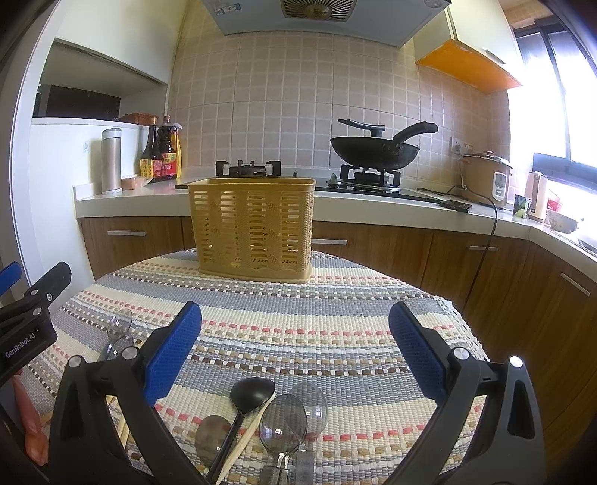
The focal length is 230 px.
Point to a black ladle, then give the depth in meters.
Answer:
(252, 392), 0.154 meters

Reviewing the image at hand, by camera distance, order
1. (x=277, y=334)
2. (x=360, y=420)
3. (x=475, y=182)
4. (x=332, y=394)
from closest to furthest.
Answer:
(x=360, y=420) < (x=332, y=394) < (x=277, y=334) < (x=475, y=182)

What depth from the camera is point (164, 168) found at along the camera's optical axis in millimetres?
803

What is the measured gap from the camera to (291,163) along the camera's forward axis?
0.990 metres

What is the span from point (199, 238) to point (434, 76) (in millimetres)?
1331

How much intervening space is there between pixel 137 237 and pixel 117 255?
0.112 metres

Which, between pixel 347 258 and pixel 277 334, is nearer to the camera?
pixel 277 334

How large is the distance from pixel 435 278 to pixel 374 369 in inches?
18.15

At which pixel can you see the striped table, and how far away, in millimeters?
(336, 336), 235 millimeters

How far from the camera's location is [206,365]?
188mm

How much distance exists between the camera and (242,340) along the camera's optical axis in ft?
0.740

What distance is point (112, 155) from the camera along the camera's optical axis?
18.90 inches

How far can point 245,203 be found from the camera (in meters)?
0.298

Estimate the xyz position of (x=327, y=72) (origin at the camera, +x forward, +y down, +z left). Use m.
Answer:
(0.840, -0.783, -0.140)

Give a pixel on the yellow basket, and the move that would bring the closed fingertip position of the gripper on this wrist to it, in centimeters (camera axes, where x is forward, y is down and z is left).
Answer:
(254, 228), offset (18.3, -5.6, 6.1)

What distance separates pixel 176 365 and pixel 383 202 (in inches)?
17.96

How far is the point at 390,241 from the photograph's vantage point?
49.4cm

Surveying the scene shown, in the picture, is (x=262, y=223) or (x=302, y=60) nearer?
(x=262, y=223)

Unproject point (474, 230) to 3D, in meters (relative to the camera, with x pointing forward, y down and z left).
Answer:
(0.466, -0.030, -0.460)

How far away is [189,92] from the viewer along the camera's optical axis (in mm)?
849
